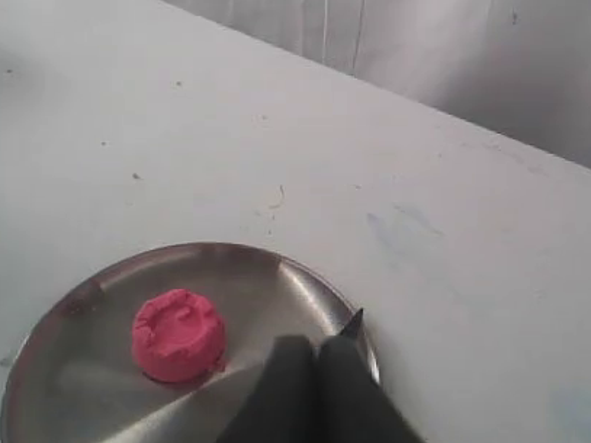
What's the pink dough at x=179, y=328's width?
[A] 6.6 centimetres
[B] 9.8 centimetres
[A]
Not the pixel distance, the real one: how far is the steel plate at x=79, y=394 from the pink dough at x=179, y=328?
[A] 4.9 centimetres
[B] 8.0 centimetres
[B]
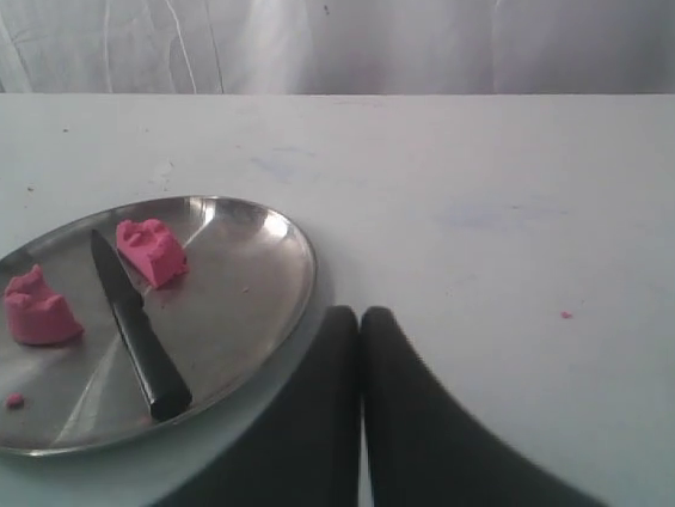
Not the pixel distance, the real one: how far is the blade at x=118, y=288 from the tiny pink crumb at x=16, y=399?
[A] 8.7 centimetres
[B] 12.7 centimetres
[A]
